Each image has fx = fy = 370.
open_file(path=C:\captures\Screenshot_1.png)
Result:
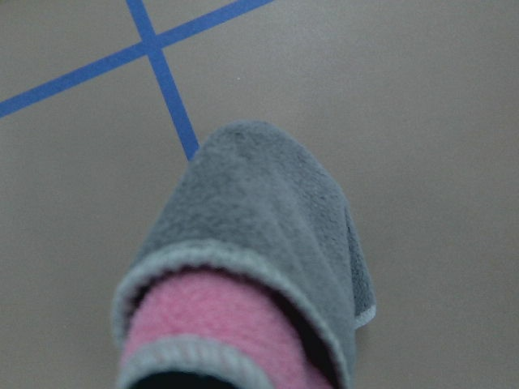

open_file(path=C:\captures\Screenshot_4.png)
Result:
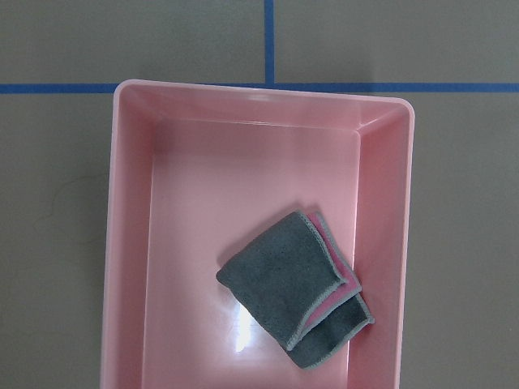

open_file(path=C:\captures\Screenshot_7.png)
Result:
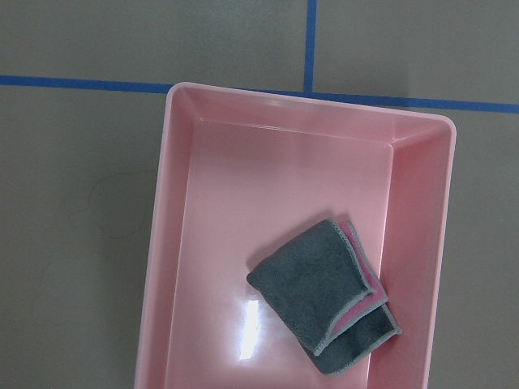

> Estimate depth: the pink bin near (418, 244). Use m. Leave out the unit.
0.356
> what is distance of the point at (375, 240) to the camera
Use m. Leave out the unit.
0.421
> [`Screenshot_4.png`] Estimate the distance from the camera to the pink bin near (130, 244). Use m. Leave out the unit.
0.348
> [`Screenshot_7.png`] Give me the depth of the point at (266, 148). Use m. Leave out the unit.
0.411
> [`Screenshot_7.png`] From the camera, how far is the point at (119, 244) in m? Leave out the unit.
0.406
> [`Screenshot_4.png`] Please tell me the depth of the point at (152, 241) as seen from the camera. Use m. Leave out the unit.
0.400
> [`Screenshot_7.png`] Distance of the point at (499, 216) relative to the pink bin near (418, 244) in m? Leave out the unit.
0.145
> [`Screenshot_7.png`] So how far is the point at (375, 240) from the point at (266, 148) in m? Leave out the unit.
0.160
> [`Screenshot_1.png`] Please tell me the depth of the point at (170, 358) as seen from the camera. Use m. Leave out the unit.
0.090
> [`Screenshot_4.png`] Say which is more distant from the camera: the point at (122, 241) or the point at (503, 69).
point at (503, 69)
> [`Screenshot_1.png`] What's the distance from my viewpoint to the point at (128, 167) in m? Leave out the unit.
0.235
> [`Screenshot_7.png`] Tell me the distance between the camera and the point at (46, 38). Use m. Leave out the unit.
0.399
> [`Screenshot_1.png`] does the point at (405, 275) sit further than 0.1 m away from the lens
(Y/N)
Y.
